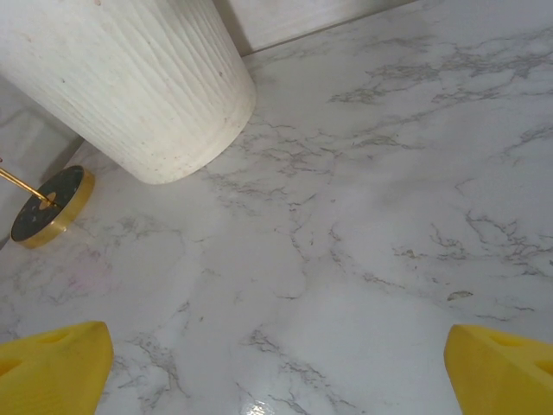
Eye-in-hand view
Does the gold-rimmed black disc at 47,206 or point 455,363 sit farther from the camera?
the gold-rimmed black disc at 47,206

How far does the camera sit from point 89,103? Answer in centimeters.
34.0 centimeters

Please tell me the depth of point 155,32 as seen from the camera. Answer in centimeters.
32.0 centimeters

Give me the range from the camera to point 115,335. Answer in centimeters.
32.9 centimeters

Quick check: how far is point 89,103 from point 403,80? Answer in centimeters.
32.3 centimeters

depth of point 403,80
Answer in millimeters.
353 millimeters

